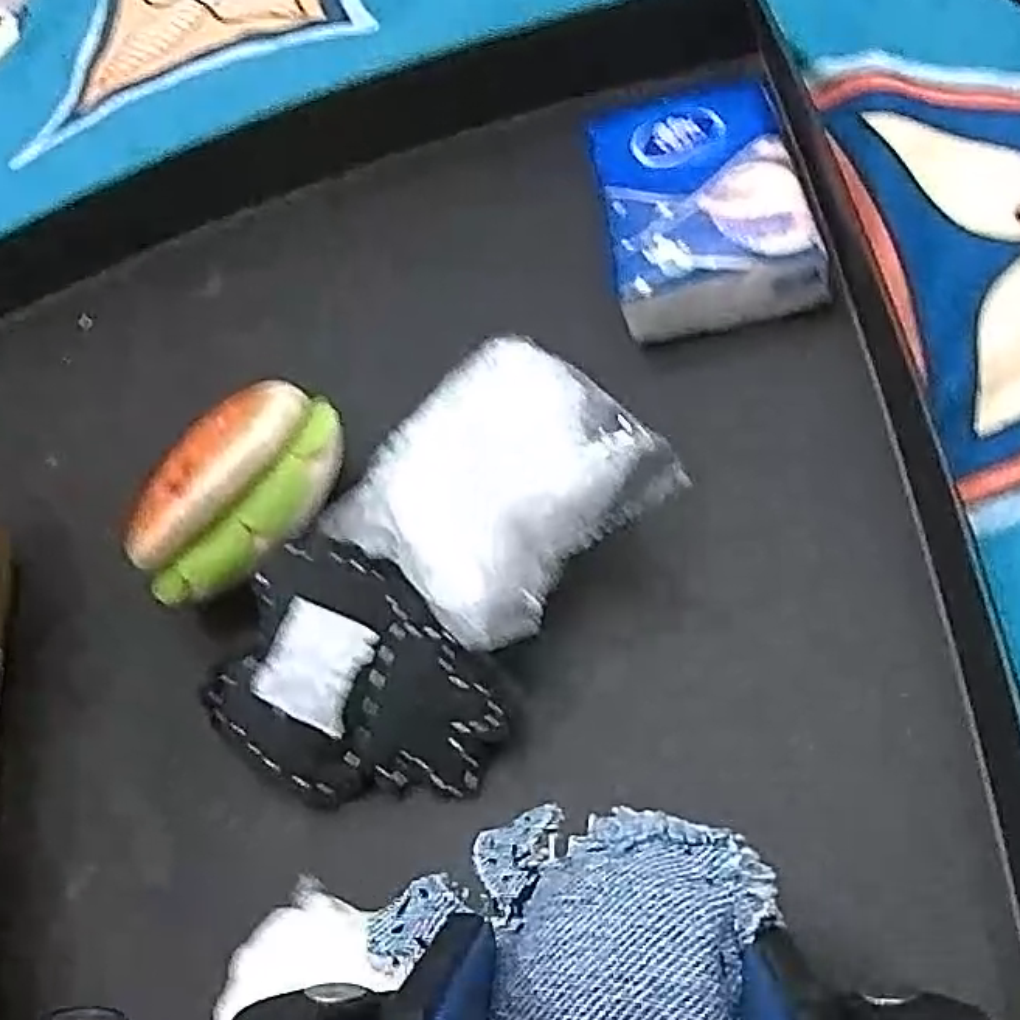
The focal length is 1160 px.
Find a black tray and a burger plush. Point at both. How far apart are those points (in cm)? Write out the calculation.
Black tray: at (778, 659), depth ≈ 24.5 cm
Burger plush: at (252, 469), depth ≈ 25.4 cm
Difference in the image plane ≈ 12.6 cm
Depth difference = 25.4 − 24.5 = 0.9 cm
Straight-line distance = √(difference in the image plane² + depth difference²) = √(12.6² + 0.9²) = 12.6 cm
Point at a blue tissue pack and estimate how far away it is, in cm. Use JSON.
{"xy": [718, 246], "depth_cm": 27.0}
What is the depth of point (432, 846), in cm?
24.4
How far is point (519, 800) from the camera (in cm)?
24.4
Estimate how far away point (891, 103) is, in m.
0.300
